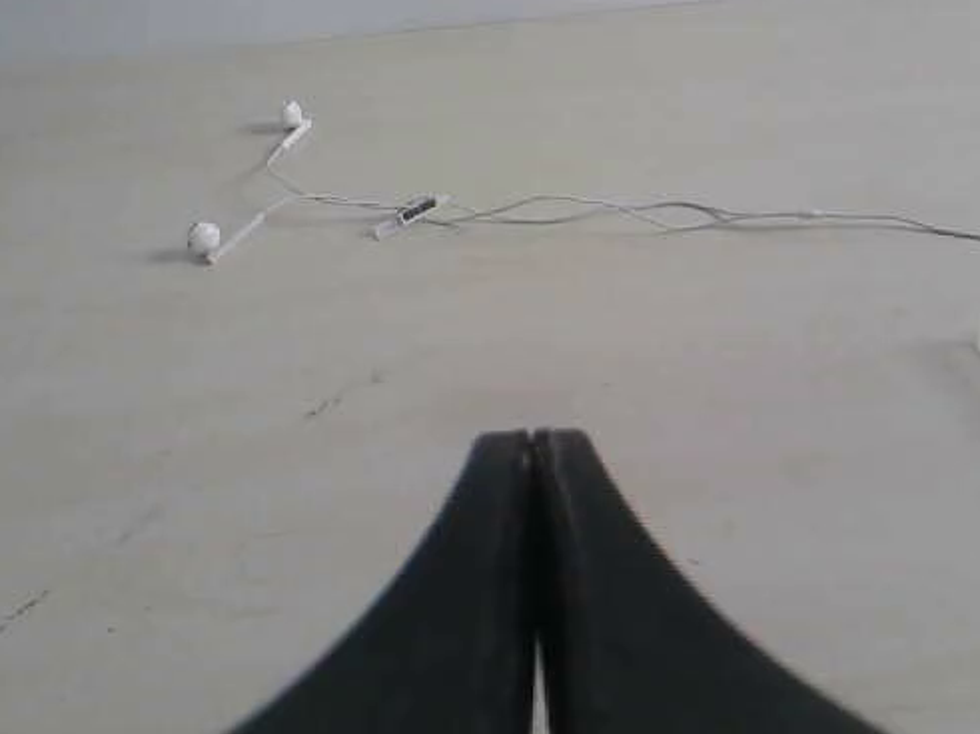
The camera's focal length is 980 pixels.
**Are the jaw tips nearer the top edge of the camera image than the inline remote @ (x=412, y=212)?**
no

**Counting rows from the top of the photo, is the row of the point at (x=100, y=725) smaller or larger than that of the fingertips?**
larger

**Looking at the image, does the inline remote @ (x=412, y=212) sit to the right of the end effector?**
no

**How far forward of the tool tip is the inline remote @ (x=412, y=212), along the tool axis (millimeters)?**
359mm

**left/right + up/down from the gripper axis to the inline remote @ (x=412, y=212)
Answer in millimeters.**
left by 55mm and down by 84mm

